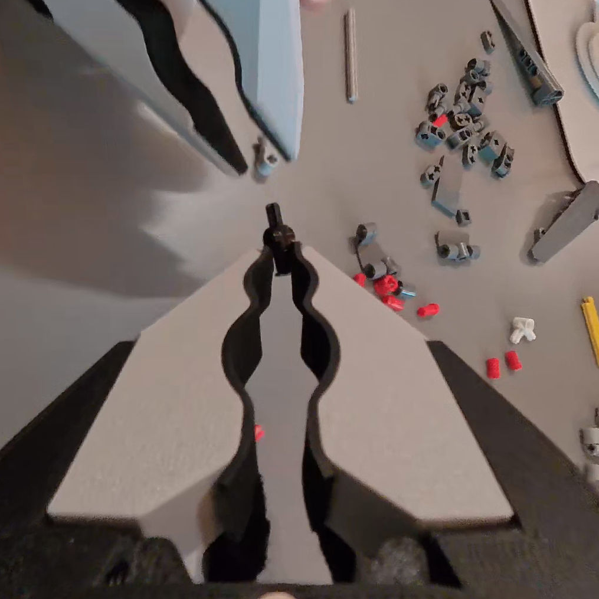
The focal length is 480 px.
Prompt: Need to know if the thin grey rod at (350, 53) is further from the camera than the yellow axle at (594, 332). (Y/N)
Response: N

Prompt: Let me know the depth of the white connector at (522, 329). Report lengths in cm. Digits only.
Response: 25.9

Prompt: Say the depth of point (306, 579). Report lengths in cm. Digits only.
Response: 17.2

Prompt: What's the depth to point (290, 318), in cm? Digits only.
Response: 19.3

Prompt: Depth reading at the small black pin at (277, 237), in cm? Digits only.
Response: 14.2

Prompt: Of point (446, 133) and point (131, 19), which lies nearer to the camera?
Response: point (131, 19)

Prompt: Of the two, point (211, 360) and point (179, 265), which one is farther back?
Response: point (179, 265)

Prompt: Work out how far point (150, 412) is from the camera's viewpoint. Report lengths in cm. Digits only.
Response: 7.8

